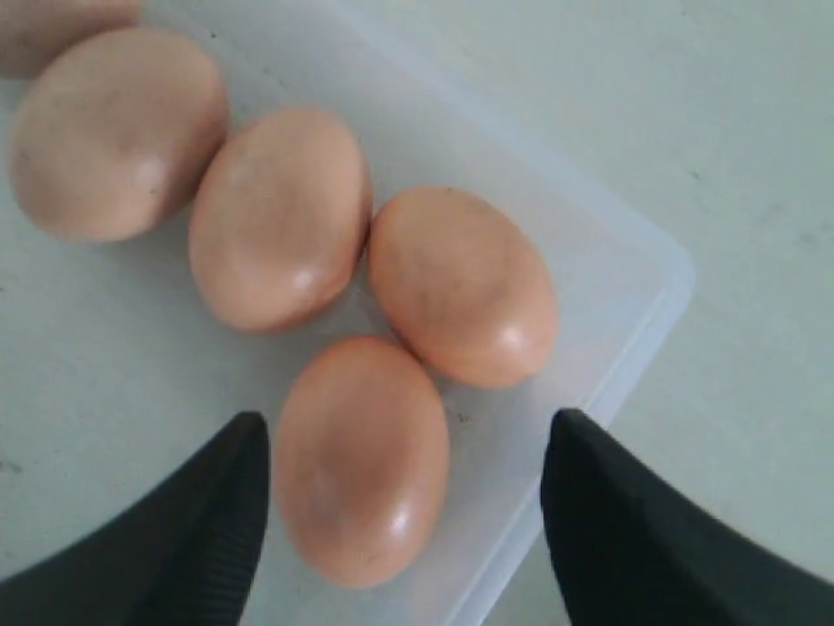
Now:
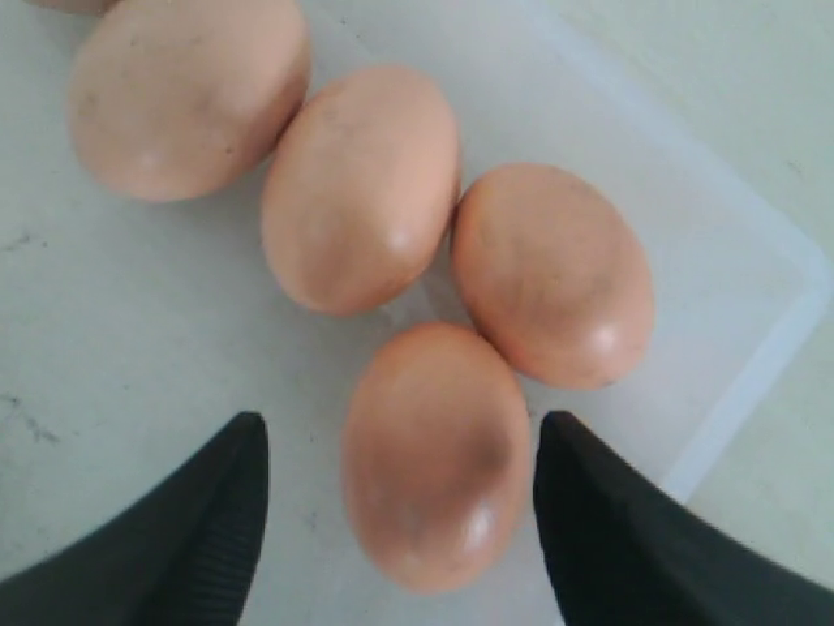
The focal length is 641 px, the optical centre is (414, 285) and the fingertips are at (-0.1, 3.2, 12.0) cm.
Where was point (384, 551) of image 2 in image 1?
[316, 546]
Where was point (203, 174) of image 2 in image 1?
[131, 215]
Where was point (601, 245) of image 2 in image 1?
[500, 256]
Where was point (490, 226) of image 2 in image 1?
[397, 246]
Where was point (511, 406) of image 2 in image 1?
[429, 408]
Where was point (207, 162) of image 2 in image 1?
[134, 204]
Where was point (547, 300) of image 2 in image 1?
[452, 309]
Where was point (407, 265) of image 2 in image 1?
[324, 286]
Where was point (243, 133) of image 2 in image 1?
[163, 176]
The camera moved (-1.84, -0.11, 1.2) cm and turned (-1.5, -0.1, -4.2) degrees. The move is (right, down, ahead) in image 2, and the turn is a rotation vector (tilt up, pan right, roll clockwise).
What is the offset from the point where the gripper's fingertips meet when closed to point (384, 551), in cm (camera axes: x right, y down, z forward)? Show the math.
In image 1: (316, 546)
Lens distortion: small
Without the rotation = (316, 546) rotated by (1.5, 0.1, 4.2) degrees = (300, 519)
Shift in x = 300 − 384 = -84 px
Pixels from centre = 300 − 414 = -114 px
Depth = (focal length × move right − pixels from centre × move ahead) / shift = (641 × (-1.84) − (-114) × 1.2) / (-84) = (-1179.44 − (-136.8)) / (-84) = -1042.64 / (-84) = 12.4 cm
Right of the camera = (x − centre x) × depth / focal length = (384 − 414) × 12.4 / 641 = -0.6 cm
Down from the camera = (y − centre y) × depth / focal length = (551 − 285) × 12.4 / 641 = 5.1 cm
Offset = (right, down, depth) − fingertips = (-0.6, 5.1, 12.4) − (-0.1, 3.2, 12.0) = (-0.5, 1.9, 0.4) cm
Between the fingers? no
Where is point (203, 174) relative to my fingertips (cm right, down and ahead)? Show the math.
In image 1: (131, 215)
Lens distortion: small
Without the rotation = (131, 215) rotated by (1.5, 0.1, 4.2) degrees = (138, 177)
Shift in x = 138 − 203 = -65 px
Pixels from centre = 138 − 414 = -276 px
Depth = (focal length × move right − pixels from centre × move ahead) / shift = (641 × (-1.84) − (-276) × 1.2) / (-65) = (-1179.44 − (-331.2)) / (-65) = -848.24 / (-65) = 13.0 cm
Right of the camera = (x − centre x) × depth / focal length = (203 − 414) × 13.0 / 641 = -4.3 cm
Down from the camera = (y − centre y) × depth / focal length = (174 − 285) × 13.0 / 641 = -2.3 cm
Offset = (right, down, depth) − fingertips = (-4.3, -2.3, 13.0) − (-0.1, 3.2, 12.0) = (-4.2, -5.5, 1.0) cm
Between the fingers? no
